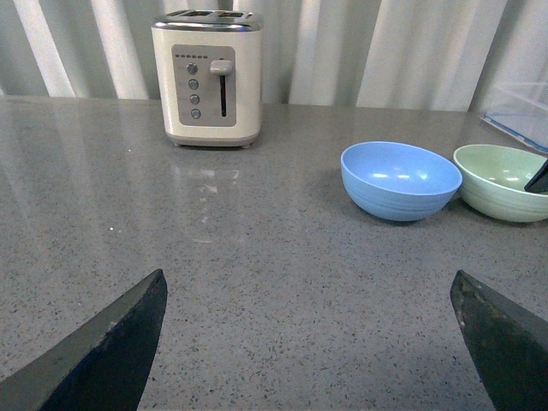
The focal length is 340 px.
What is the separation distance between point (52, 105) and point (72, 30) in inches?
6.36

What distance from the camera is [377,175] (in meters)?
0.45

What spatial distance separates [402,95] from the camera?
768mm

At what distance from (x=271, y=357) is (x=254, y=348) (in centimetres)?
1.4

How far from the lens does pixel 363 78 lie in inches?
29.14

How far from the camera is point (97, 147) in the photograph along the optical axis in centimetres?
54.1

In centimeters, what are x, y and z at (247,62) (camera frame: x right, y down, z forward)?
(-3.5, -20.2, 46.6)

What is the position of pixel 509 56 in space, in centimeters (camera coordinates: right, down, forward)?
(50.1, -32.8, 71.8)

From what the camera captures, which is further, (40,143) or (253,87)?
(40,143)

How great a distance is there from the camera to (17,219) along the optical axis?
0.37 meters

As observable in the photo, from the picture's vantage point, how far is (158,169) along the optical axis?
48.2cm

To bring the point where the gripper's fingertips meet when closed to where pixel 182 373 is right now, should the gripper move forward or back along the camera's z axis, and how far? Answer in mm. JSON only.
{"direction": "forward", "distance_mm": 126}

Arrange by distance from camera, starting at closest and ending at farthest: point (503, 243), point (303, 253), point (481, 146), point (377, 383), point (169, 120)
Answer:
point (377, 383) < point (303, 253) < point (503, 243) < point (481, 146) < point (169, 120)

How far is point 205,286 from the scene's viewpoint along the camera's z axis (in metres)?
0.30

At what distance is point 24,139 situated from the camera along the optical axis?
1.849 ft

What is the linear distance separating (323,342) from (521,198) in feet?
0.87

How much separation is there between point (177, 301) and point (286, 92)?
60.9cm

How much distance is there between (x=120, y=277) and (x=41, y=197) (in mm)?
196

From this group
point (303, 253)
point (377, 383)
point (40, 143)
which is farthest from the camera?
point (40, 143)

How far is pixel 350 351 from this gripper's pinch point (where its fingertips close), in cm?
17.3

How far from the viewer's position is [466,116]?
75.6 centimetres

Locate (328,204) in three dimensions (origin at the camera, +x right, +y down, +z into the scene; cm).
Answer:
(6.6, -0.8, 41.6)

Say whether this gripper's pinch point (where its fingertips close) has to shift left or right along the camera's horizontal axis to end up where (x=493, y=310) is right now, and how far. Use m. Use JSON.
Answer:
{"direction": "right", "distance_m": 0.045}

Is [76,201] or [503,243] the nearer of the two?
[503,243]

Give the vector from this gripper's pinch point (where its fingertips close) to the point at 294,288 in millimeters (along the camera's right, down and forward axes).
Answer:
(9, 47, 195)

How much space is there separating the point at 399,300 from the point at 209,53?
0.38 meters
